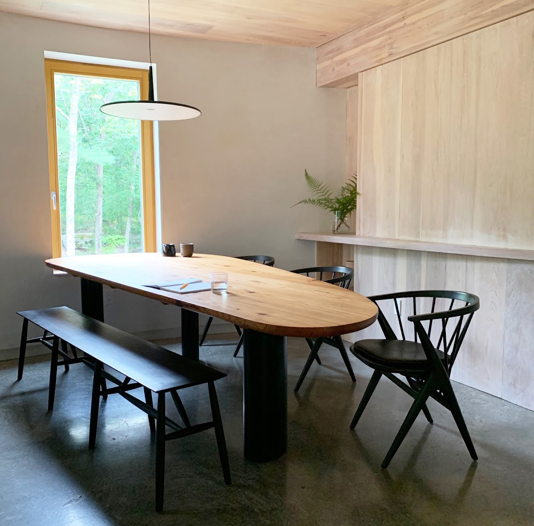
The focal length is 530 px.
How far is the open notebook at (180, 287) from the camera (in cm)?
268.9
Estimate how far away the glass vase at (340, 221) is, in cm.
496.1
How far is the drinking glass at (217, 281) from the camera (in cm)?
264.1
